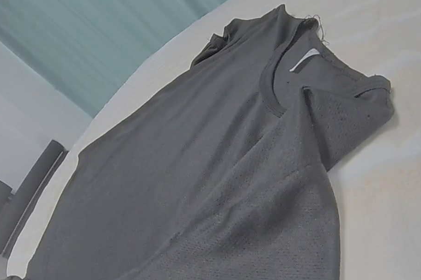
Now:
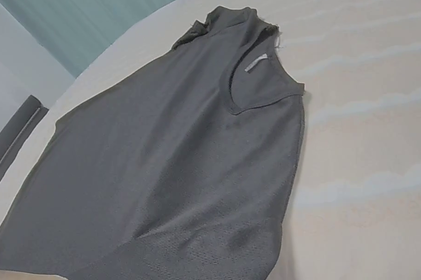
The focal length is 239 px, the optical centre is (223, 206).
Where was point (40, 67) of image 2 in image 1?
[59, 111]
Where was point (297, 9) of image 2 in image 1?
[325, 8]
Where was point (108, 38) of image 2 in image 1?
[122, 77]
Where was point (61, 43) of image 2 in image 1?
[77, 86]
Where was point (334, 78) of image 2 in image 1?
[417, 82]
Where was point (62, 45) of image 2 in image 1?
[77, 88]
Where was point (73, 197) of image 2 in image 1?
[80, 266]
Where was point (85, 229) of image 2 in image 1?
out of view
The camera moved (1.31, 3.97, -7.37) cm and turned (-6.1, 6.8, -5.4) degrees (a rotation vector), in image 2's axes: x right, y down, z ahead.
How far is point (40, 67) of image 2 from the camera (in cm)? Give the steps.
Match in image 1: (59, 111)
Lens distortion: too large to triangulate
Depth by eye ~ 181.4 cm
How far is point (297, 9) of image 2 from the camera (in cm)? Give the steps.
Match in image 1: (325, 8)
Lens distortion: too large to triangulate
Depth by eye ~ 30.8 cm
